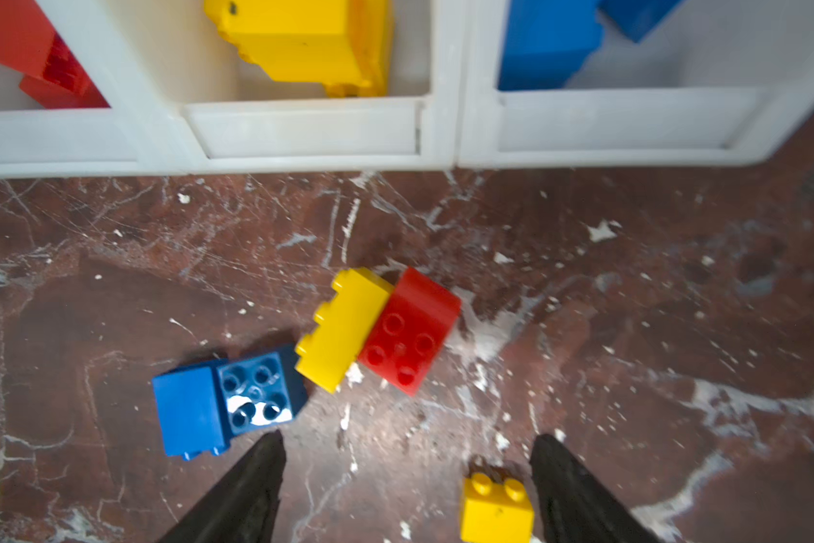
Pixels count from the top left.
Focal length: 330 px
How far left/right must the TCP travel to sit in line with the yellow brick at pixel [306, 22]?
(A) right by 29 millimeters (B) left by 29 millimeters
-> B
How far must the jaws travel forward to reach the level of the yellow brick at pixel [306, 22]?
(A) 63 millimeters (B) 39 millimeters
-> A
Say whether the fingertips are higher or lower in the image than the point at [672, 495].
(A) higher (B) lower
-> A
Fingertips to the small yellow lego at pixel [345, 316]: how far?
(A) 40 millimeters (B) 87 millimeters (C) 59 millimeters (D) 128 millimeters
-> C
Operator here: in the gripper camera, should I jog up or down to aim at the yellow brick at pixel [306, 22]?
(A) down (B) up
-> B
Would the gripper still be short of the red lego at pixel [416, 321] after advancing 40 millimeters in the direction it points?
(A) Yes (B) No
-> A
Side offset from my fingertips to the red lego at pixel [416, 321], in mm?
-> right by 7 millimeters
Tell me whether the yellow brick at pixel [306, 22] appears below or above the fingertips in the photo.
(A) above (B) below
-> A
